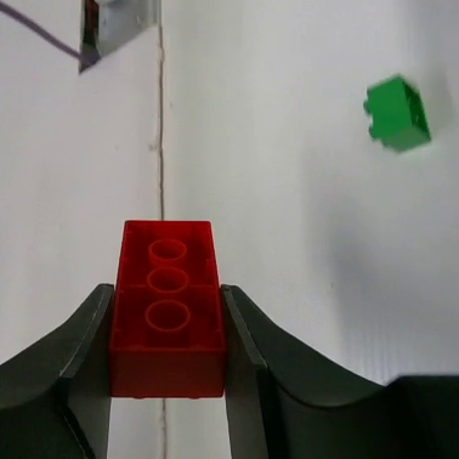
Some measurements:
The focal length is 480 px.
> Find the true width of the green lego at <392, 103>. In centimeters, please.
2.9
